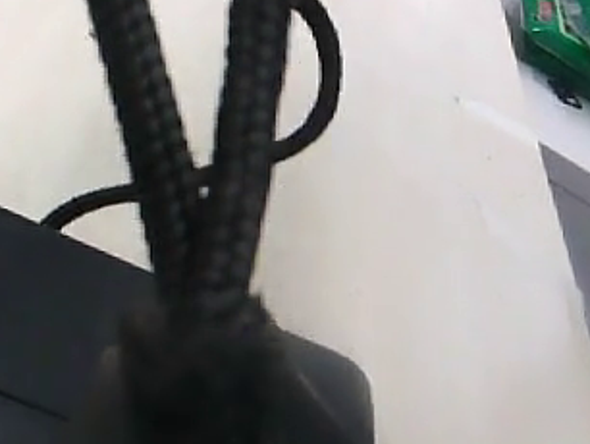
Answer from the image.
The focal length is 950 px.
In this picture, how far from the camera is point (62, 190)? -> roughly 36 cm
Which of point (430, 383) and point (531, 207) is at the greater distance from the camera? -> point (531, 207)
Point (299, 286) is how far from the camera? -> roughly 40 cm
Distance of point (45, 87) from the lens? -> roughly 40 cm
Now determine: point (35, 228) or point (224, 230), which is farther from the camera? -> point (35, 228)
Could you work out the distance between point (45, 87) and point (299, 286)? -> roughly 14 cm
